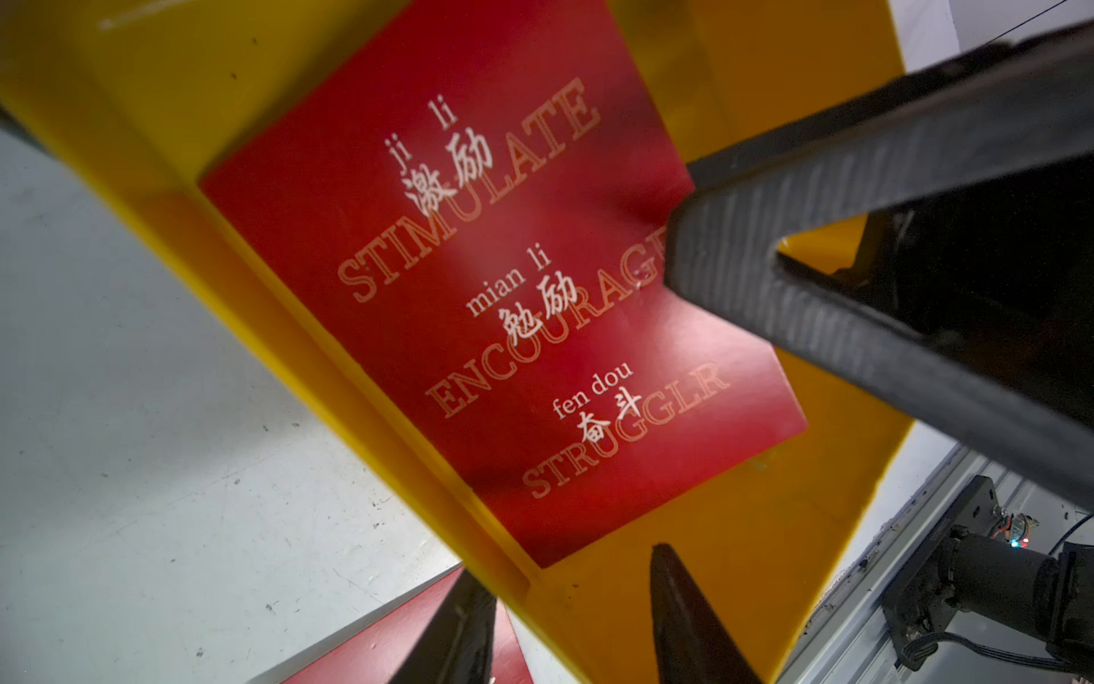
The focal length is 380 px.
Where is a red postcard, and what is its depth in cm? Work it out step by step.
Pixel: (453, 200)
Endpoints: (362, 48), (717, 473)
Span in the image = sqrt((717 - 362)^2 + (473 - 48)^2) = 554 px
Physical span: about 14.0 cm
Distance from the camera = focal length * physical span / span in the image = 380 * 14.0 / 554 = 9.6 cm
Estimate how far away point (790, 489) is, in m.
0.127
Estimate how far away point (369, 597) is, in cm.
17.0
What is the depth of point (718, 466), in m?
0.119
